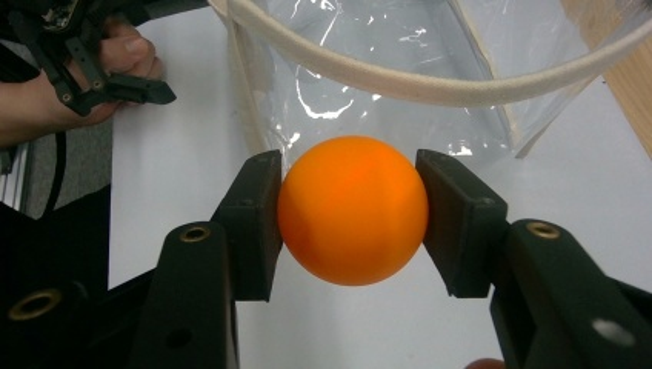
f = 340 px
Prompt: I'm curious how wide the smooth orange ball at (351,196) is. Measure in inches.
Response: Width-wise, the smooth orange ball at (351,196) comes in at 1.7 in.

